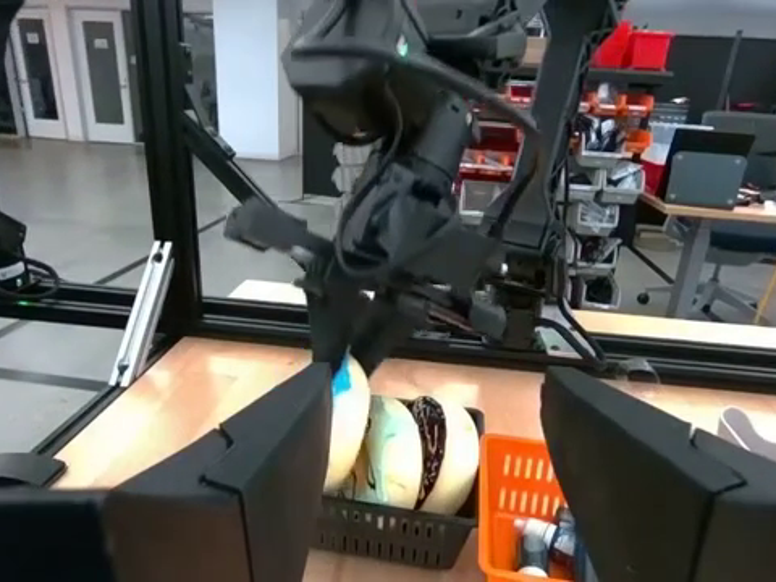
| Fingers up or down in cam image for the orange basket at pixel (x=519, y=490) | down |
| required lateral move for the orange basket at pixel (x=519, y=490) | right |
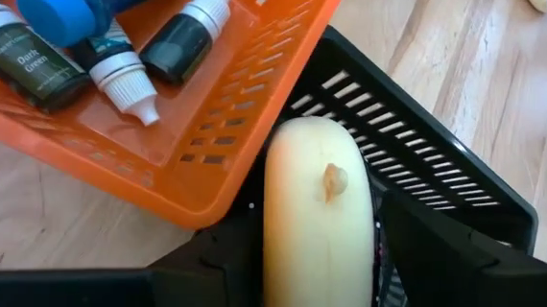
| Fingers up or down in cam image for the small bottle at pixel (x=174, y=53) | up |
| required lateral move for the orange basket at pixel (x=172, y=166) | left |
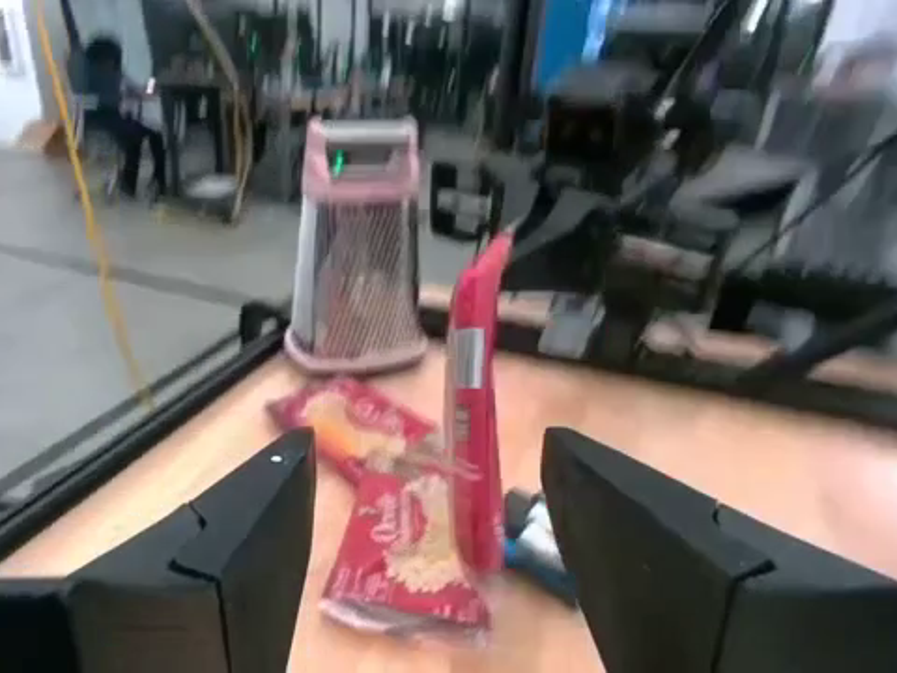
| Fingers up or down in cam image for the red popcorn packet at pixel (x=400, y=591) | down |
